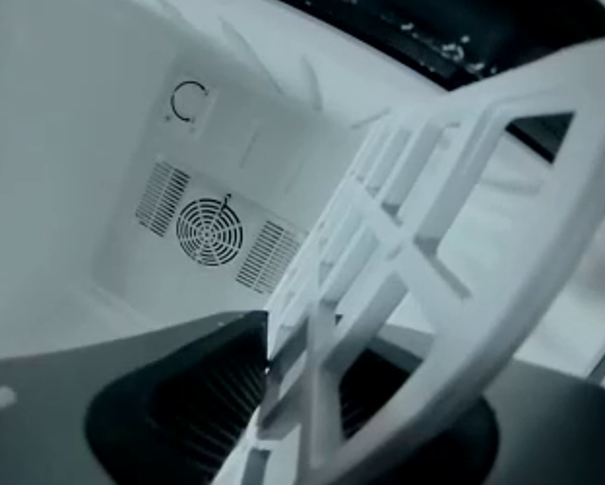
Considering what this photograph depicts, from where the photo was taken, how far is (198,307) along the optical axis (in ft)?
1.226

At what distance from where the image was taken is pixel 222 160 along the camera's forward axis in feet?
1.004

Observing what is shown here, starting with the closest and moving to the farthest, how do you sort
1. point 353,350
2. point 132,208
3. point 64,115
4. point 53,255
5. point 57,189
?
point 353,350
point 64,115
point 57,189
point 53,255
point 132,208

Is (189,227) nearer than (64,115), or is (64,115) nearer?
(64,115)

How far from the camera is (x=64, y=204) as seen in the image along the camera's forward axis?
246mm

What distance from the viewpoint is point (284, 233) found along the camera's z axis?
1.089ft

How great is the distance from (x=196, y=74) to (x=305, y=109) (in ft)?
0.420

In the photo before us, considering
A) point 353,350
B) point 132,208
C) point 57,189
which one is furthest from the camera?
point 132,208

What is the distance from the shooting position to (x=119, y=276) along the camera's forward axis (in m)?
0.364

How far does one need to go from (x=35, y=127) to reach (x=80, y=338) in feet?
0.822

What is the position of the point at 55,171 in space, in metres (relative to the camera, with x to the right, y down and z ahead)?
(-0.223, -0.053, 0.210)

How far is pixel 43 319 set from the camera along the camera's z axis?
0.921ft

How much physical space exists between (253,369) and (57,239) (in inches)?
11.53

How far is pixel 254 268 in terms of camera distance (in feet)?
1.143

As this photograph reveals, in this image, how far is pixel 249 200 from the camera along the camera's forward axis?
1.050ft

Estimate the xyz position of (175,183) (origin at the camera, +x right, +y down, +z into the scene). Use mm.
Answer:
(-148, -65, 318)

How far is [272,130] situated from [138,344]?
0.267m

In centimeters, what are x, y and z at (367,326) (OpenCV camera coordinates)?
(1.7, 2.3, 7.8)

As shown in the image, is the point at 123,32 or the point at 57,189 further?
the point at 57,189

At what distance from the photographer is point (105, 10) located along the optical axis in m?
0.150

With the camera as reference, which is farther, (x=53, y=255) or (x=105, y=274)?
(x=105, y=274)

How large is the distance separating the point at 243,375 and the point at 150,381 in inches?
1.72

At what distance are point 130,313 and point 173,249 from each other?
120 millimetres
